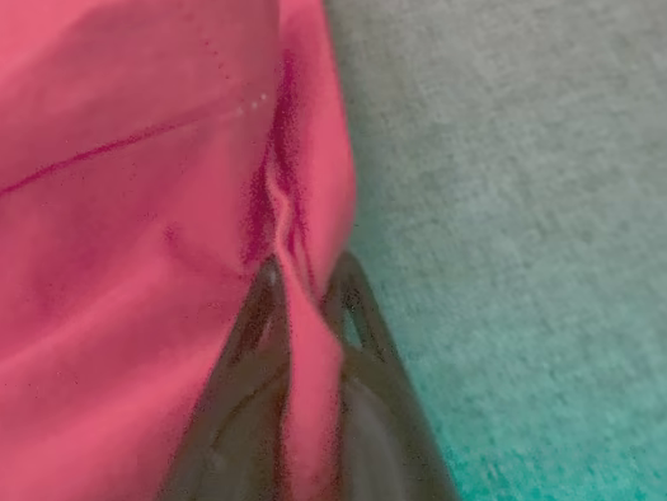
> is the camera less than 200 mm away from the spot at pixel (161, 162)
(yes/no)
Yes.
> What's the 3D distance the spot at pixel (60, 402) to the spot at pixel (452, 411)? (in mm) Number only.
61
> How far is the spot at pixel (499, 485) away from the spot at pixel (38, 172)? (in mm) Number only.
84
> depth from camera for the spot at pixel (60, 402)
(in mm) Number only.
98
> What is the depth value of the spot at pixel (38, 172)? (in mm) Number only.
97
> Distance between the spot at pixel (161, 162) and the spot at pixel (19, 204) please
(in mm) Number only.
24
> At what distance from the camera does the spot at pixel (277, 186) appear? (in mm) Number only.
105
